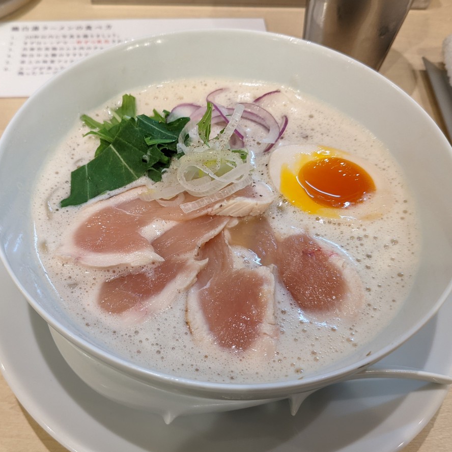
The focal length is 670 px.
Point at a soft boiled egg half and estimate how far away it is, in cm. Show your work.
Location: (327, 181)
Edges: (269, 162), (386, 200)
Apparent size = sqrt((386 - 269)^2 + (200 - 162)^2) = 123 px
Real size: about 5.1 cm
Distance = focal length * real size / apparent size = 670 * 5.1 / 123 = 27.8 cm
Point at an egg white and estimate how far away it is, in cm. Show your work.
Location: (301, 198)
Edges: (269, 163), (390, 204)
Apparent size = sqrt((390 - 269)^2 + (204 - 163)^2) = 128 px
Real size: about 5.3 cm
Distance = focal length * real size / apparent size = 670 * 5.3 / 128 = 27.7 cm
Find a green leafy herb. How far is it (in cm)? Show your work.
Location: (125, 152)
Edges: (59, 204), (188, 117)
Apparent size = sqrt((188 - 59)^2 + (204 - 117)^2) = 156 px
Real size: about 6.5 cm
Distance = focal length * real size / apparent size = 670 * 6.5 / 156 = 27.9 cm
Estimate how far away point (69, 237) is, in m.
0.264
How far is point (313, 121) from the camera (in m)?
0.303
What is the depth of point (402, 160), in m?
0.281
